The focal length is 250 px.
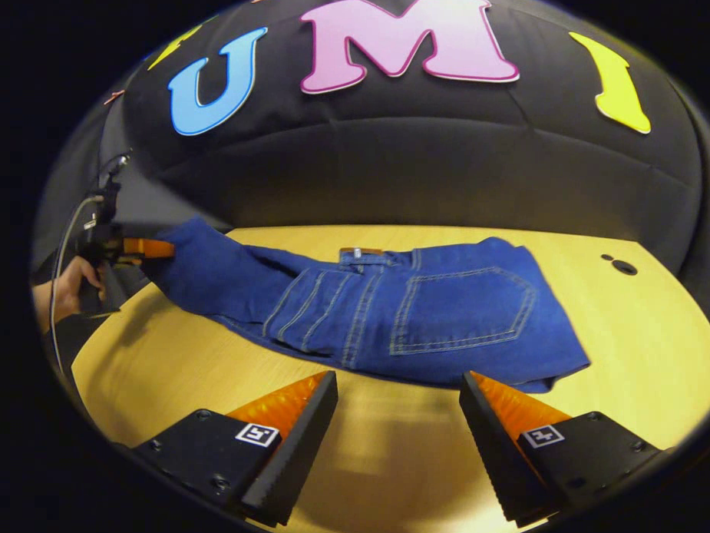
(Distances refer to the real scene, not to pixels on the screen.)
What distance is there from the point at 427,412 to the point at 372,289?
145 millimetres

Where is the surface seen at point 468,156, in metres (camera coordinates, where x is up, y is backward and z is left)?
(0.213, -0.342, -0.182)

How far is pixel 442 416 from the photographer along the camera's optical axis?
0.484 feet

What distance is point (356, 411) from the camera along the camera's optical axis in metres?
0.17

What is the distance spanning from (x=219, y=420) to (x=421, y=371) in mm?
156

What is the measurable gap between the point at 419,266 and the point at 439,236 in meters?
0.18

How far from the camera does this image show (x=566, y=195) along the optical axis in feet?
1.00

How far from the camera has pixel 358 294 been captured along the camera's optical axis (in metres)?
0.25

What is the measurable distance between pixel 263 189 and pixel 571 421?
2.062 feet

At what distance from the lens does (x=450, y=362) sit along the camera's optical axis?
0.17m

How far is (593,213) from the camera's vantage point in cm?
29.4

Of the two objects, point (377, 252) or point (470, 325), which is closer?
point (470, 325)

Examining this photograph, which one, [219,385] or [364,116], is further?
[364,116]

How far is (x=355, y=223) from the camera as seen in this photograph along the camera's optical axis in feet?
1.79

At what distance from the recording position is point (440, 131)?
1.075 ft

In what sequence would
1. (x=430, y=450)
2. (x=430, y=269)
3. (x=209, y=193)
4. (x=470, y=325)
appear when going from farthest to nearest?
1. (x=209, y=193)
2. (x=430, y=269)
3. (x=470, y=325)
4. (x=430, y=450)

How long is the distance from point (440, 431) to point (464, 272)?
0.18 meters

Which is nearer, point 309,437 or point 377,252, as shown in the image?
point 309,437

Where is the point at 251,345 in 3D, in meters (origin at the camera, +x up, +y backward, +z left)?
(-0.108, -0.270, 0.131)

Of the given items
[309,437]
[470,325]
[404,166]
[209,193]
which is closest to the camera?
[309,437]

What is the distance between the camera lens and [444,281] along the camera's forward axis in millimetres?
237

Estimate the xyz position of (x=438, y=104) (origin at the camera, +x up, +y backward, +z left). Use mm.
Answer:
(295, -293, -118)

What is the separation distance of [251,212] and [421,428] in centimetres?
63.1
